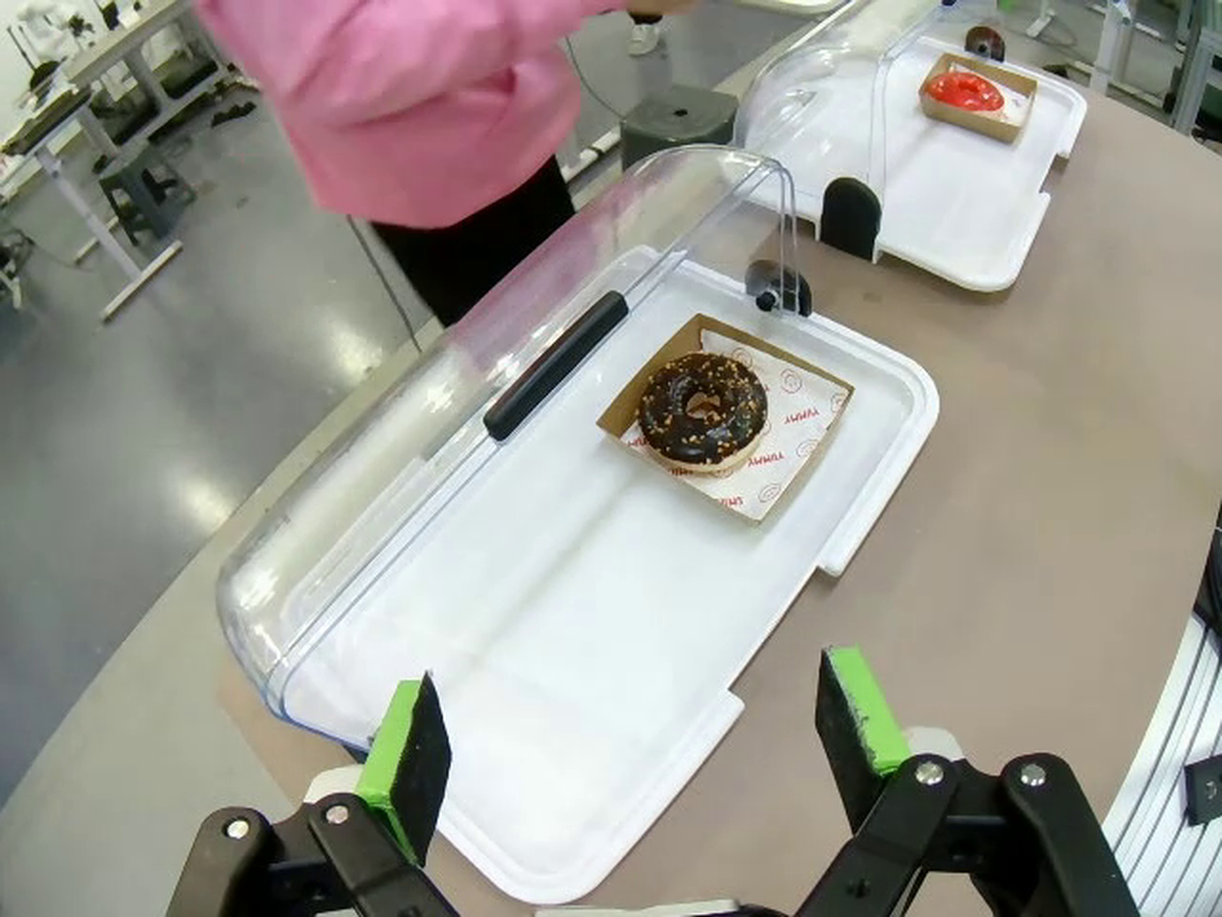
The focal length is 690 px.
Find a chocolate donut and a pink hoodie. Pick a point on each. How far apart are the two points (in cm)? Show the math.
Chocolate donut: pixel (701, 411), depth ≈ 49.2 cm
Pink hoodie: pixel (461, 119), depth ≈ 56.0 cm
Gap in the image plane ≈ 33.9 cm
Depth gap = 56.0 - 49.2 = 6.8 cm
Total distance = √(gap in the image plane² + depth gap²) = √(33.9² + 6.8²) = 34.6 cm
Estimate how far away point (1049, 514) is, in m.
0.43
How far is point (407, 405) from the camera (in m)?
0.33
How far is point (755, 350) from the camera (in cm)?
51.3
